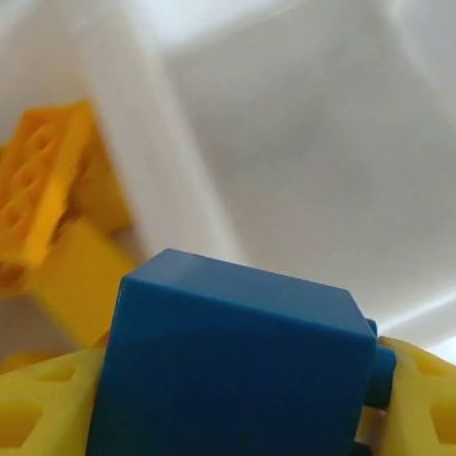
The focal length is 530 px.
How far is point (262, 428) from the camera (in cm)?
7.2
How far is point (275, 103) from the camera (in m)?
0.233
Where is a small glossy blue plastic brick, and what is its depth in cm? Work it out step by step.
Pixel: (235, 375)
Edges: (104, 360), (359, 415)
Size in pixels = sqrt((359 - 104)^2 + (415 - 360)^2) = 261 px
Physical size ≈ 3.7 cm
Depth = focal length * physical size / size in pixels = 530 * 3.7 / 261 = 7.5 cm
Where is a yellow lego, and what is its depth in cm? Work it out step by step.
Pixel: (24, 204)
Edges: (1, 260), (63, 107)
Size in pixels = sqrt((63 - 1)^2 + (260 - 107)^2) = 165 px
Physical size ≈ 6.4 cm
Depth = focal length * physical size / size in pixels = 530 * 6.4 / 165 = 20.6 cm
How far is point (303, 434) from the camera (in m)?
0.072
